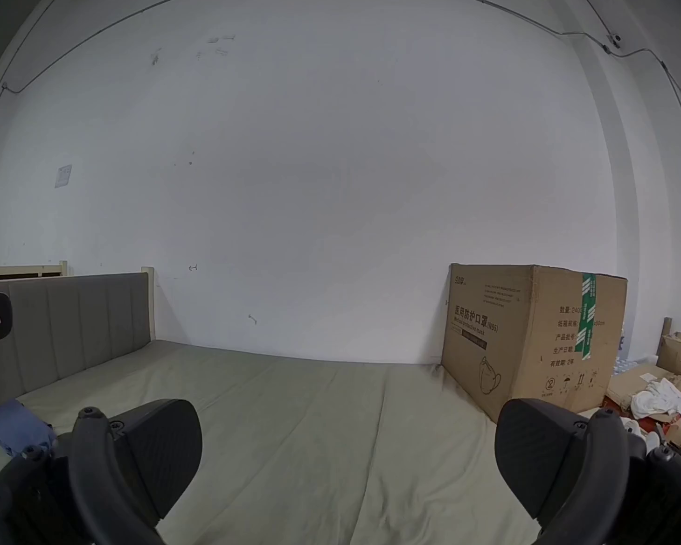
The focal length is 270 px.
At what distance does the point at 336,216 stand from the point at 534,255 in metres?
1.078

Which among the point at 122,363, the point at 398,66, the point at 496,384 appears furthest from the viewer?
the point at 398,66

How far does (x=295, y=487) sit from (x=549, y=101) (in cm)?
227.8

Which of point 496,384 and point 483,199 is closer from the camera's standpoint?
point 496,384

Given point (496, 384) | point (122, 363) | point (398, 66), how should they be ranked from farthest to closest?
1. point (398, 66)
2. point (122, 363)
3. point (496, 384)

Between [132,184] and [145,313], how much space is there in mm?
759

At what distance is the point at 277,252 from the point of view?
3.927ft

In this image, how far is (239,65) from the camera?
46.03 inches

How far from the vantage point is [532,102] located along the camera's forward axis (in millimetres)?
1147

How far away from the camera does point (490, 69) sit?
114.8 cm

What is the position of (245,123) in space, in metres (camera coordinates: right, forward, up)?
(-0.492, 1.179, 0.768)

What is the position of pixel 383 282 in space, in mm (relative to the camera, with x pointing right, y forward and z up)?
(195, 1200, -46)

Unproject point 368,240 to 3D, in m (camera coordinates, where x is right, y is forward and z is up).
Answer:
(0.126, 1.195, 0.146)

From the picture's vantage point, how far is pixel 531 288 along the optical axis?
0.601 meters

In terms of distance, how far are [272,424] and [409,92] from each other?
156.8cm

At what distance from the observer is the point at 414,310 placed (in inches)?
47.37

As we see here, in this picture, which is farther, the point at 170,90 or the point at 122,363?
the point at 170,90

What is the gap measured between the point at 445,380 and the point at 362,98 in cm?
139.5

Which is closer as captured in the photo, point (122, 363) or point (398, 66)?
point (122, 363)

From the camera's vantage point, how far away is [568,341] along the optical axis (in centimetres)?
59.3

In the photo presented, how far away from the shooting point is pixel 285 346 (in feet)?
3.950

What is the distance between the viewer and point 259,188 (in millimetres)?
1189

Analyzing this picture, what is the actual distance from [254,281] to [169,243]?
52.6cm
